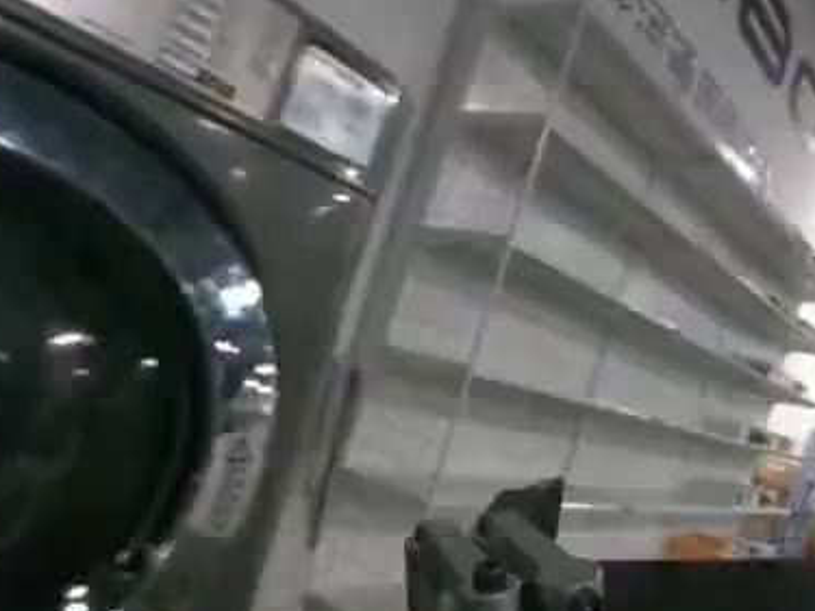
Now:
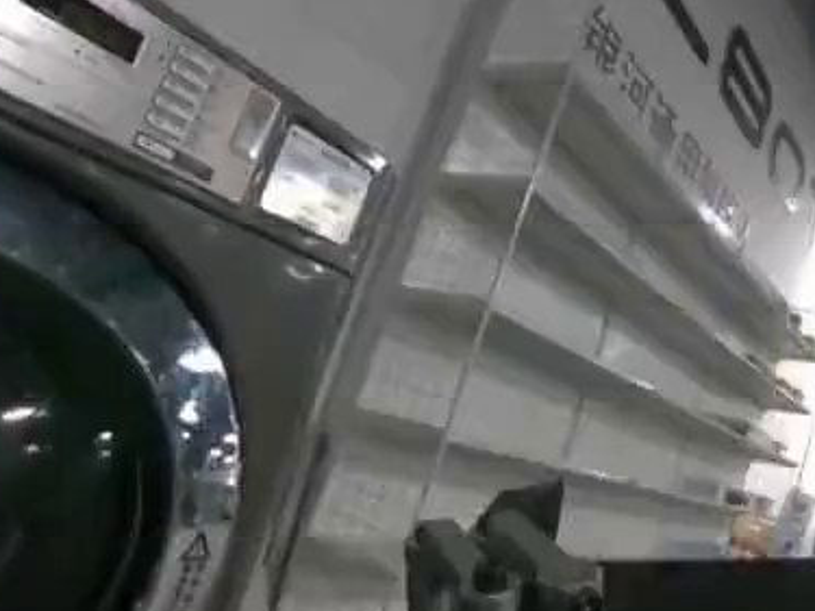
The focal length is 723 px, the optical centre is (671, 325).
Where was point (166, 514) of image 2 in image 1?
[207, 430]
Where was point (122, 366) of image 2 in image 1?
[161, 278]
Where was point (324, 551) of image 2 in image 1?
[360, 482]
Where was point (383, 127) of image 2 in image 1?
[399, 56]
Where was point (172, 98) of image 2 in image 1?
[193, 16]
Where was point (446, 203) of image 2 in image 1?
[465, 141]
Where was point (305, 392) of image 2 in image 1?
[332, 309]
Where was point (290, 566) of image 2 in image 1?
[328, 494]
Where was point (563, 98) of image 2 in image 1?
[579, 35]
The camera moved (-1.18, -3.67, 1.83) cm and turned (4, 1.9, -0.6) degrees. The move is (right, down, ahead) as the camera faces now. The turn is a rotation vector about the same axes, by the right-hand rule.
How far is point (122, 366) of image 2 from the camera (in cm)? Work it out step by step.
Same point in image 1: (161, 278)
Lens distortion: small
With the camera's turn undone = (161, 278) rotated by (-4, -1.9, 0.6) degrees = (126, 322)
Shift in y = 322 - 366 = -44 px
Pixels from centre = 322 - 325 = -3 px
Depth = (focal length × move down - pixels from centre × move ahead) / shift = (723 × (-3.67) - (-3) × 1.83) / (-44) = (-2653.41 - (-5.49)) / (-44) = -2647.92 / (-44) = 60.2 cm
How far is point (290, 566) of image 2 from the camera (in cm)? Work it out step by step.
Same point in image 1: (328, 494)
Lens distortion: small
With the camera's turn undone = (328, 494) rotated by (-4, -1.9, 0.6) degrees = (289, 548)
Shift in y = 548 - 566 = -18 px
Pixels from centre = 548 - 325 = 223 px
Depth = (focal length × move down - pixels from centre × move ahead) / shift = (723 × (-3.67) - 223 × 1.83) / (-18) = (-2653.41 - 408.09) / (-18) = -3061.5 / (-18) = 170.1 cm
